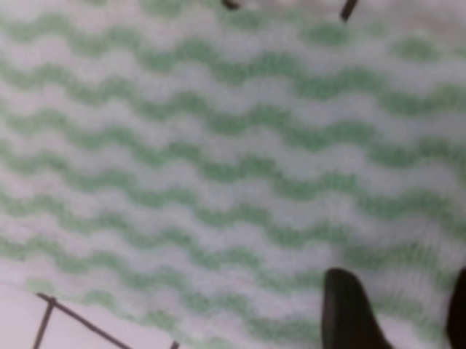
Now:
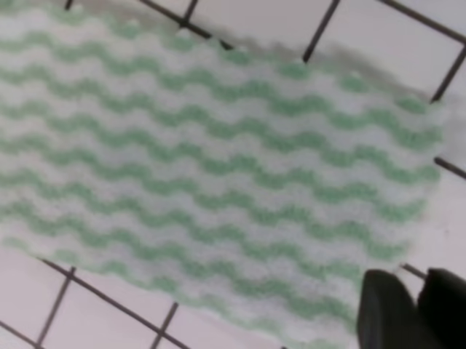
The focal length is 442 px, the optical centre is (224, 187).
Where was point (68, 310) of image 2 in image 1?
[53, 341]
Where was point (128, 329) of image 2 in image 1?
out of view
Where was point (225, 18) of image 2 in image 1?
out of view
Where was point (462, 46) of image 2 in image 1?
out of view
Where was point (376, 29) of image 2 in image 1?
out of view
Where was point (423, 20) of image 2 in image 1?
out of view
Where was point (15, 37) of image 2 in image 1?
out of view
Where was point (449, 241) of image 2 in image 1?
out of view
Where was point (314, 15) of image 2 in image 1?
out of view
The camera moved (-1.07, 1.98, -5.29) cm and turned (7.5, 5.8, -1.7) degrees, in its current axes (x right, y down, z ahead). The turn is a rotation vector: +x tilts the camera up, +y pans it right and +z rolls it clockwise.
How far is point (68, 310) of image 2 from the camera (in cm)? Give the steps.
Same point in image 1: (53, 341)
Lens distortion: small
Corrected for the turn = (53, 341) rotated by (-7.5, -5.8, 1.7) degrees = (-19, 412)
Disparity in y = 412 − 310 = 102 px
Pixels from centre = 412 − 187 = 225 px
Depth = (focal length × move down − pixels from centre × move ahead) ÷ disparity = (442 × 1.98 − 225 × (-5.29)) ÷ 102 = (875.16 − (-1190.25)) ÷ 102 = 2065.41 ÷ 102 = 20.2 cm
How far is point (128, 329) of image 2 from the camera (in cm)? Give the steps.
Same point in image 1: out of view, so can't triangulate
Depth by eye ≈ 19.9 cm
